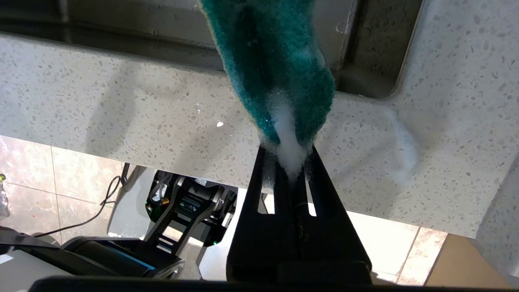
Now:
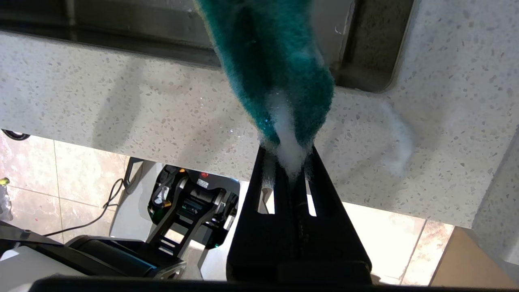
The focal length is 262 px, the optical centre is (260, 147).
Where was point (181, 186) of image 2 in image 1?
[178, 184]
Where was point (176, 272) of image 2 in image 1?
[175, 271]
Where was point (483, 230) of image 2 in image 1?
[488, 241]
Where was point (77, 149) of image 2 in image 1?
hidden
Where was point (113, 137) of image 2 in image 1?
[107, 143]
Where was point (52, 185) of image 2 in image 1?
[49, 181]
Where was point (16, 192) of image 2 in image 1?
[13, 188]
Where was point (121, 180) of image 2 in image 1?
[119, 177]
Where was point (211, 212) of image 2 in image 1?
[209, 209]
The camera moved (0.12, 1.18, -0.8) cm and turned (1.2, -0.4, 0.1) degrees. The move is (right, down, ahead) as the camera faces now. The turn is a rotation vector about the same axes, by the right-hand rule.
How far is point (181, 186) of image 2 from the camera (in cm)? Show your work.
In image 1: (178, 184)
Lens distortion: small
Corrected for the turn = (178, 184) rotated by (-1.2, 0.4, -0.1) degrees = (180, 190)
Parallax in y = 190 − 186 = 4 px, too small to triangulate
Depth by eye ≈ 105.1 cm
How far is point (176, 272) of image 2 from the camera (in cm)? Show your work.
In image 1: (175, 271)
Lens distortion: small
Corrected for the turn = (175, 271) rotated by (-1.2, 0.4, -0.1) degrees = (176, 278)
Parallax in y = 278 − 272 = 6 px, too small to triangulate
Depth by eye ≈ 71.7 cm
